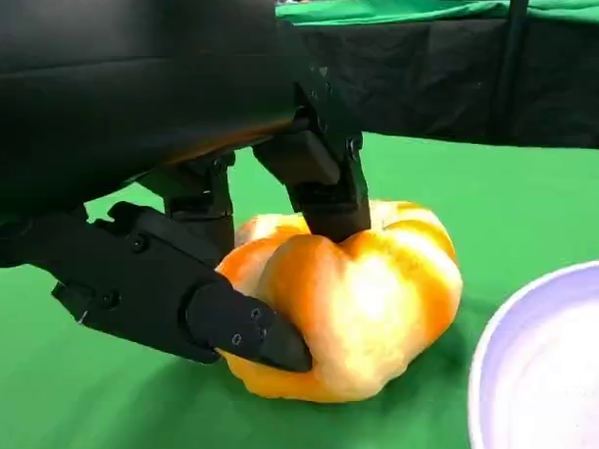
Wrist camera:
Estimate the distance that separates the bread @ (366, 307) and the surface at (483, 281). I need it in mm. 102
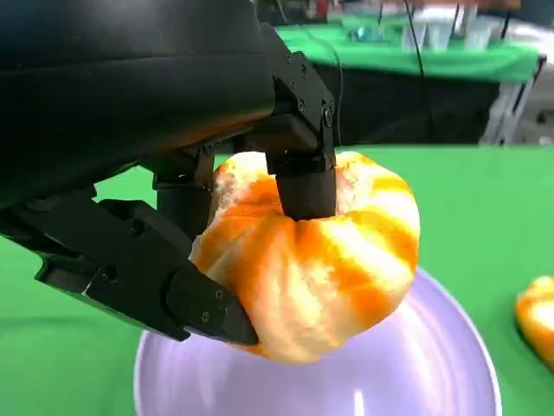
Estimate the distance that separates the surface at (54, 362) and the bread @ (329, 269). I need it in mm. 191
